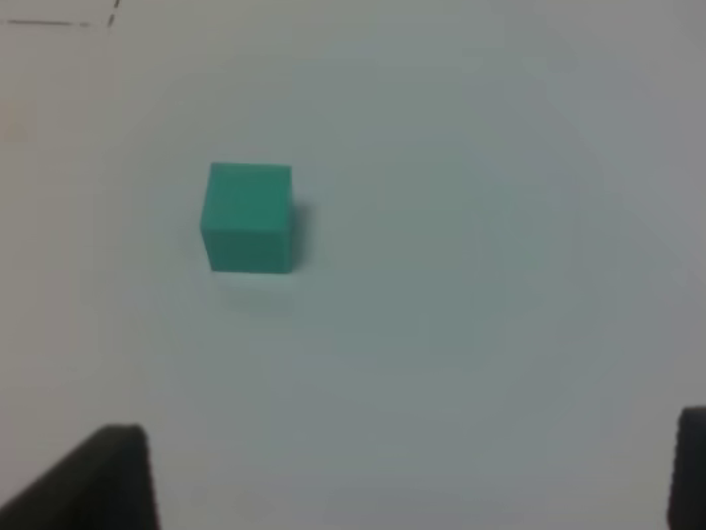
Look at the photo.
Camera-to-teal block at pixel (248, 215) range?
379mm
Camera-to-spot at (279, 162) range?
449mm
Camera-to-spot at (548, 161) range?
453mm
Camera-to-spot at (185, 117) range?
466mm
